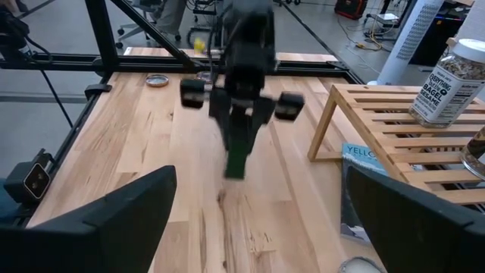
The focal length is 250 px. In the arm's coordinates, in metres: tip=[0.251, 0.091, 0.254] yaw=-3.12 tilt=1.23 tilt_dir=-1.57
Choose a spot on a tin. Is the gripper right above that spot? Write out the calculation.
Tin: pixel (236, 159)
Where the gripper would land: below the picture
Gap right in the picture ≈ -0.009 m
Gap up in the picture ≈ 0.164 m
Picture right, in the arm's axes = (cos(yaw), sin(yaw)) = (cos(-3.12), sin(-3.12)) = (-1.000, -0.022)
Picture up, in the arm's axes = (-sin(yaw), cos(yaw)) = (0.022, -1.000)
Move = gap right × picture right + gap up × picture up = -0.009 × (-1.000, -0.022) + 0.164 × (0.022, -1.000) = (0.013, -0.164) m
New position = tip + move = (0.251, 0.091) + (0.013, -0.164) = (0.264, -0.073) m
Length of the move = √(0.013² + (-0.164)²) = 0.165 m
Lined up (within 0.02 m)? 0.165 ≥ 0.02, so no
